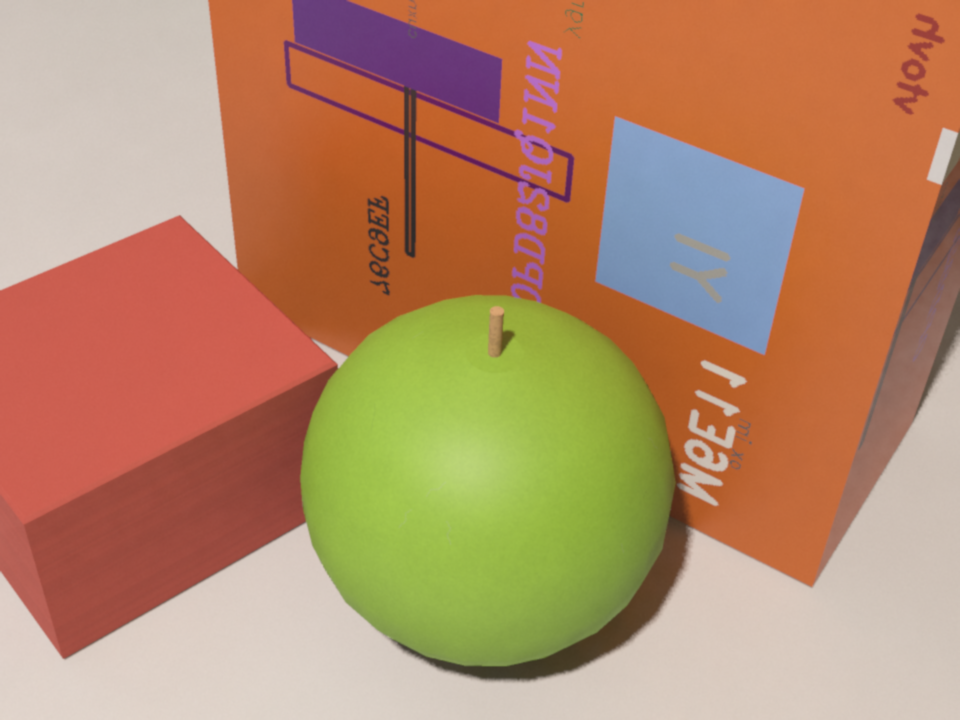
| viewer distance to the box at (144,428) | 27 cm |
| viewer distance to point (646,53) | 25 cm |
| viewer distance to point (623,431) | 25 cm |
| viewer distance to point (41,396) | 28 cm |
| viewer distance to point (513,599) | 25 cm |
| viewer distance to point (329,279) | 34 cm |
| point (677,433) range from camera | 30 cm |
